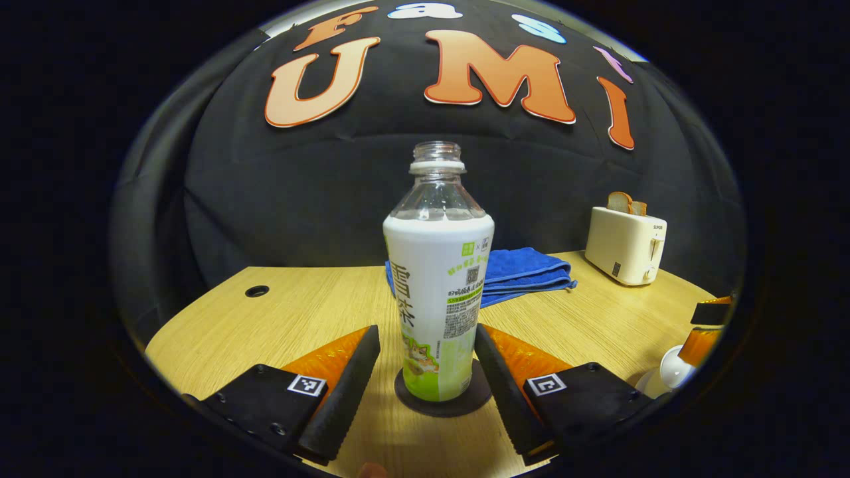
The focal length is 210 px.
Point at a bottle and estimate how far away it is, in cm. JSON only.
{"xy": [438, 224], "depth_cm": 8.6}
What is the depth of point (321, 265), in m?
0.452
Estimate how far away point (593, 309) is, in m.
0.233
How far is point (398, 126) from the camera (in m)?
0.356
